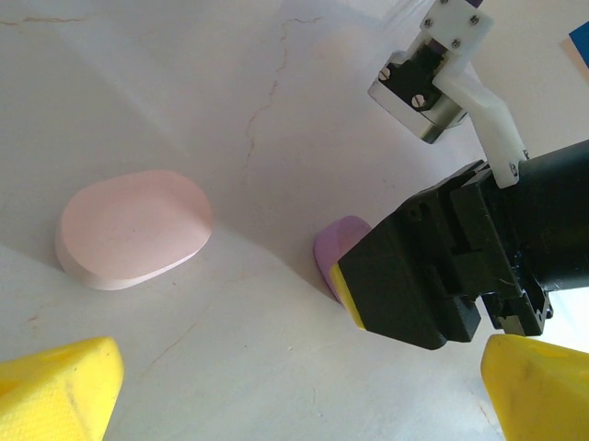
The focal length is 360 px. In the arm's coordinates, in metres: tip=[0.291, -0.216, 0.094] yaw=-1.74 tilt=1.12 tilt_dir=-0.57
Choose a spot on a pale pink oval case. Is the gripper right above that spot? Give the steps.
Pale pink oval case: at (133, 229)
Spot straight below the gripper: (181, 382)
Gap right in the picture ≈ -0.038 m
Gap up in the picture ≈ 0.047 m
Picture right, in the arm's axes = (cos(yaw), sin(yaw)) = (cos(-1.74), sin(-1.74)) = (-0.168, -0.986)
Picture up, in the arm's axes = (-sin(yaw), cos(yaw)) = (0.986, -0.168)
Move = gap right × picture right + gap up × picture up = -0.038 × (-0.168, -0.986) + 0.047 × (0.986, -0.168) = (0.053, 0.030) m
Goal = tip + move = (0.291, -0.216) + (0.053, 0.030) = (0.344, -0.186) m
Length of the move = √(0.053² + 0.030²) = 0.061 m
Lined up (within 0.02 m)? 0.061 ≥ 0.02, so no
